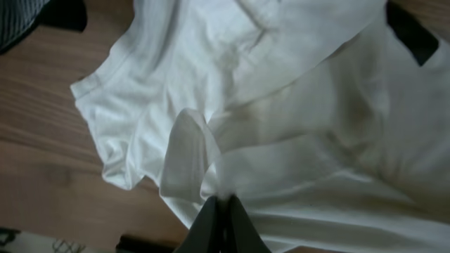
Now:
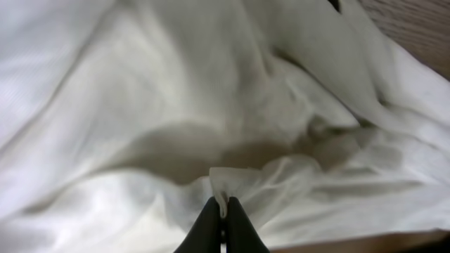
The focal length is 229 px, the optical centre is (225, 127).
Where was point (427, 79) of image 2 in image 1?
out of view
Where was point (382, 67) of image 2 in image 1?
out of view
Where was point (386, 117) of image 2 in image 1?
out of view
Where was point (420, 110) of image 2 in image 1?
out of view
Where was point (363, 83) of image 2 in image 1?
out of view
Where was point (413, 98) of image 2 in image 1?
out of view
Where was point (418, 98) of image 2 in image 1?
out of view
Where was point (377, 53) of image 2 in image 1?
out of view
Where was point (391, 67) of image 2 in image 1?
out of view
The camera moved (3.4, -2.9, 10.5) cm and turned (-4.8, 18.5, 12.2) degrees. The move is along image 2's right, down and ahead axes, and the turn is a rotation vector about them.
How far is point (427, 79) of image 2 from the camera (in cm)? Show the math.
Match in image 1: out of view, so can't triangulate
Estimated depth ≈ 14.6 cm
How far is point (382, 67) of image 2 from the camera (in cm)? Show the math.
Match in image 1: out of view, so can't triangulate
Estimated depth ≈ 13.1 cm
